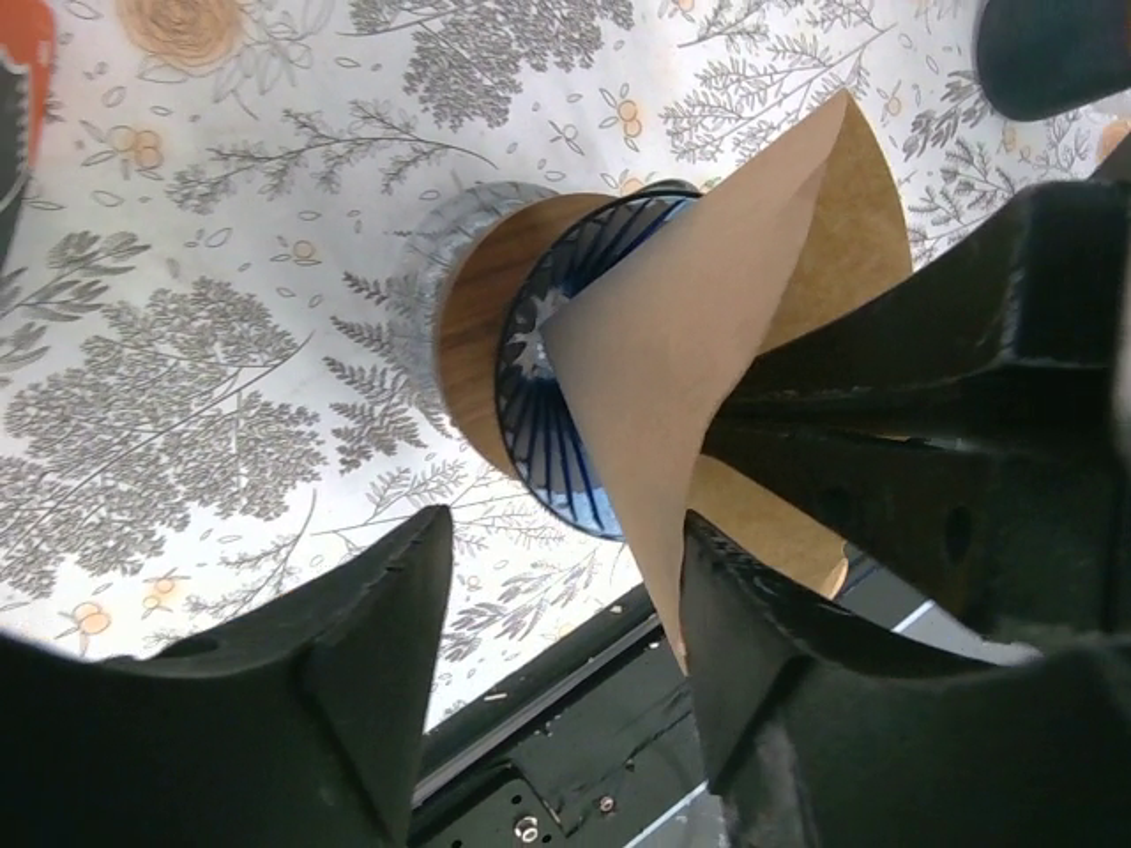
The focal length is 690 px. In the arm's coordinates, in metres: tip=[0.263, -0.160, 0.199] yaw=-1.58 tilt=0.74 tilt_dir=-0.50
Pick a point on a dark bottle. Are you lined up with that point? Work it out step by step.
Dark bottle: at (1050, 57)
Spot straight below the gripper: (514, 481)
Error right in the picture ≈ 0.347 m
Error up in the picture ≈ 0.172 m
Picture right, in the arm's axes = (cos(yaw), sin(yaw)) = (cos(-1.58), sin(-1.58)) = (-0.009, -1.000)
Picture up, in the arm's axes = (-sin(yaw), cos(yaw)) = (1.000, -0.009)
Move = error right × picture right + error up × picture up = 0.347 × (-0.009, -1.000) + 0.172 × (1.000, -0.009) = (0.169, -0.349) m
Goal = tip + move = (0.263, -0.160) + (0.169, -0.349) = (0.432, -0.509) m
Distance to move = √(0.169² + (-0.349)²) = 0.388 m
Lined up (within 0.02 m)? 0.388 ≥ 0.02, so no
